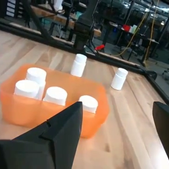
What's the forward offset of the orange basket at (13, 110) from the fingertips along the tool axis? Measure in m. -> Around 0.115 metres forward.
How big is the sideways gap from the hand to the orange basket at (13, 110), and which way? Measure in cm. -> That's 15.8 centimetres left.
